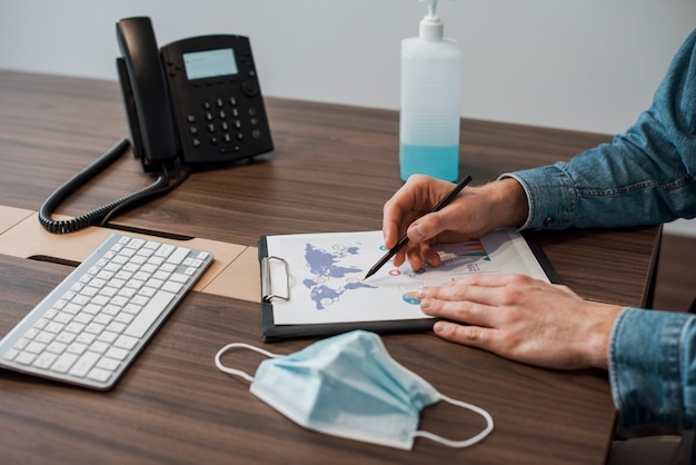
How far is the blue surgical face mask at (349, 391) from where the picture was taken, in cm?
101
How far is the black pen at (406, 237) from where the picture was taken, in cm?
121
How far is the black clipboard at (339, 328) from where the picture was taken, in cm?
110
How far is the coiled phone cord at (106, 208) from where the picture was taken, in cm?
132
